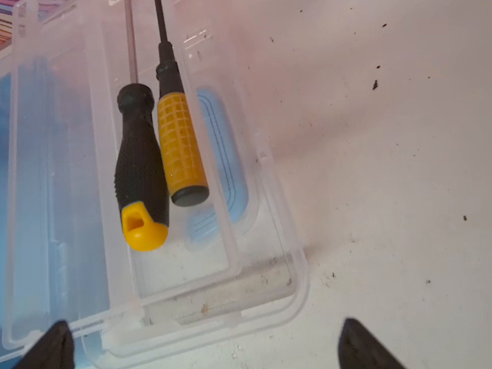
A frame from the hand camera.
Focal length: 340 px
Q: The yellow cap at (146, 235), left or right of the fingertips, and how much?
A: left: 0.023 metres
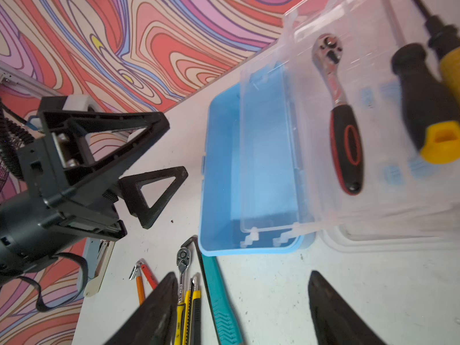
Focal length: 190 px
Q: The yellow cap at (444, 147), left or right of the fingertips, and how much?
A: right: 0.120 metres
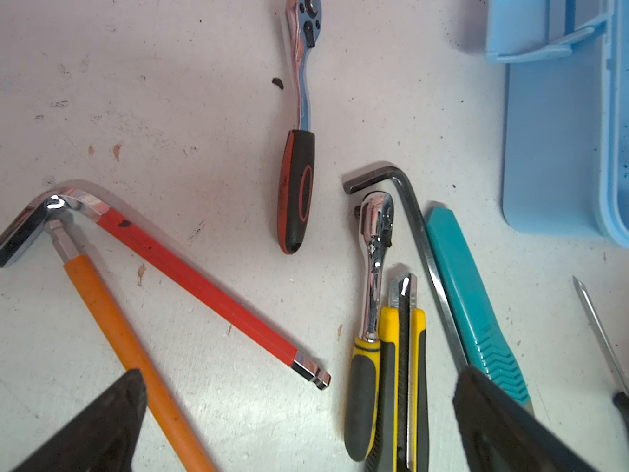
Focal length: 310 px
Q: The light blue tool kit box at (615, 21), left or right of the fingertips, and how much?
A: right: 0.181 metres
